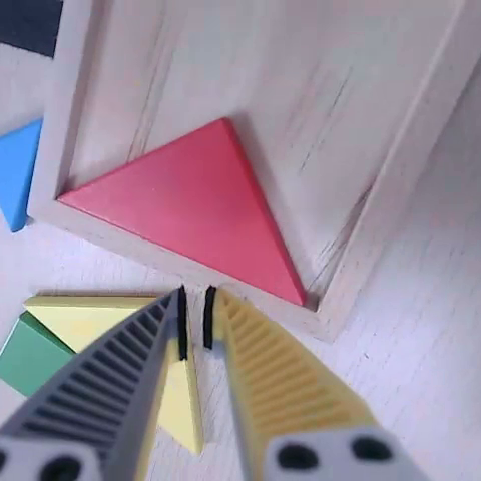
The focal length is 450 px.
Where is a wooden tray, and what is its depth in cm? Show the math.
Position in the image: (339, 92)
Endpoints: (61, 22), (420, 172)
Size in pixels = √((420 - 61)² + (172 - 22)²) = 389 px
Physical size ≈ 12.6 cm
Distance from the camera = focal length · physical size / size in pixels = 450 · 12.6 / 389 = 14.6 cm
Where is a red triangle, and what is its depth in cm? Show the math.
Position in the image: (190, 195)
Endpoints: (180, 253), (233, 130)
Size in pixels = √((233 - 180)² + (253 - 130)²) = 134 px
Physical size ≈ 4.8 cm
Distance from the camera = focal length · physical size / size in pixels = 450 · 4.8 / 134 = 16.1 cm
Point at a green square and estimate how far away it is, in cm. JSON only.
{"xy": [32, 355], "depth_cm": 19.2}
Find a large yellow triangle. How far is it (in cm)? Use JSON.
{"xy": [76, 318], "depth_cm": 18.3}
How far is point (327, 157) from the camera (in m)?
0.148
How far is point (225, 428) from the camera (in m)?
0.189
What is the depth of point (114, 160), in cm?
16.5
